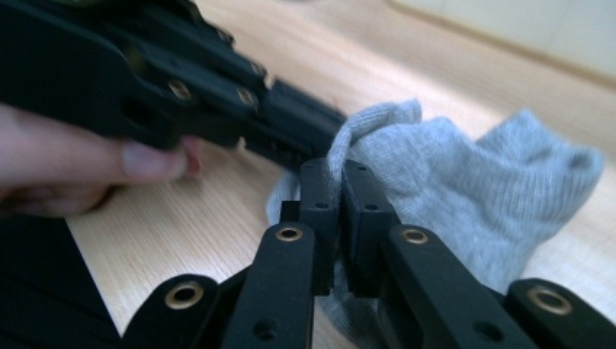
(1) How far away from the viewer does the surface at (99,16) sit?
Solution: about 9.2 cm
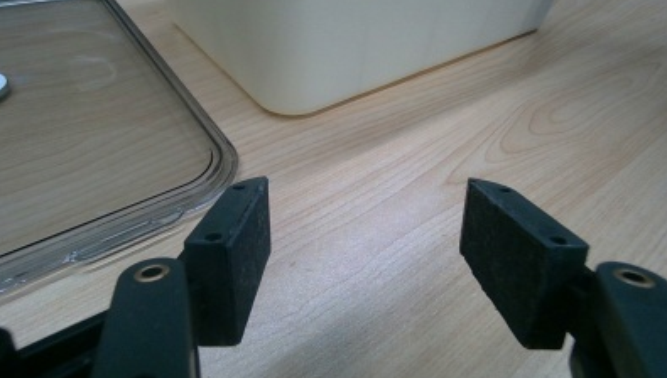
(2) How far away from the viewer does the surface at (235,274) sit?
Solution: about 7.2 cm
